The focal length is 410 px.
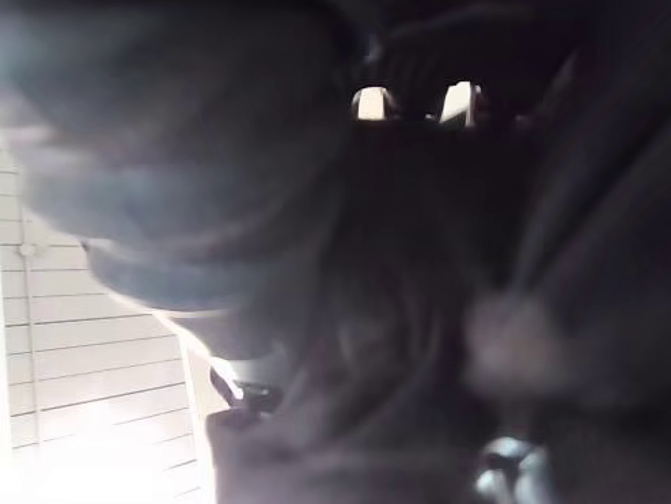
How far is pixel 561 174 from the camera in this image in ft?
0.253

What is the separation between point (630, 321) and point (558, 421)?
23 mm

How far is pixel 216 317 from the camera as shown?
77mm

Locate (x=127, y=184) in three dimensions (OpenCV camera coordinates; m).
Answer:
(-0.033, -0.011, 0.068)

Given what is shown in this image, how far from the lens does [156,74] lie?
0.059 m

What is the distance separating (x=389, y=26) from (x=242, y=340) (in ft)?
0.221

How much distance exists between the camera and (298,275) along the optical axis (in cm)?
7.7

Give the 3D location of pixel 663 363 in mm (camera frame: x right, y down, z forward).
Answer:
(59, 20, 71)

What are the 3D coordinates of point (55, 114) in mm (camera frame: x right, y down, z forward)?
(-39, -19, 59)

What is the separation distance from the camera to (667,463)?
63 mm

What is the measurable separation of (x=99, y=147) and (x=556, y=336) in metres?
0.084

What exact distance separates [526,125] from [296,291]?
0.194ft

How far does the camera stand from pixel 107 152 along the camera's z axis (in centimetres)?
6.4

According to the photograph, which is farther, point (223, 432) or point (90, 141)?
point (223, 432)

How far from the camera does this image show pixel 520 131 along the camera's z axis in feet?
0.275

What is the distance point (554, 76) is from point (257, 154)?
66mm

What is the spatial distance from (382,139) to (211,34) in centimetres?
3.5

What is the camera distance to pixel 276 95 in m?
0.064

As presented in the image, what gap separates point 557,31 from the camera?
0.078 meters
